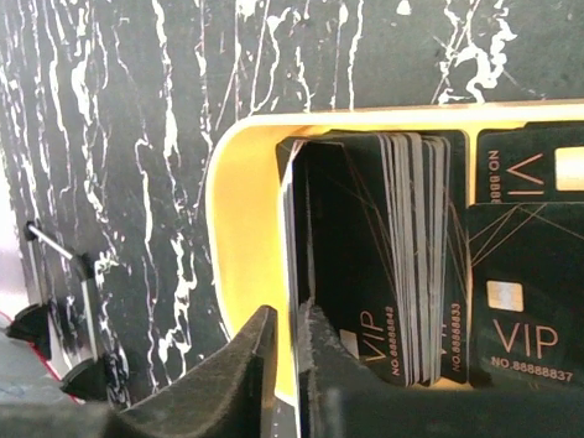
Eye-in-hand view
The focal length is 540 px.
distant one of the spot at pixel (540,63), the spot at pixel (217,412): spot at pixel (540,63)
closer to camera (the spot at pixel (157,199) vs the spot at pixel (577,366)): spot at pixel (577,366)
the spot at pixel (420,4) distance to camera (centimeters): 16.9
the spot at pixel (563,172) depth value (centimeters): 13.1
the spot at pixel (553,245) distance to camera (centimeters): 13.7
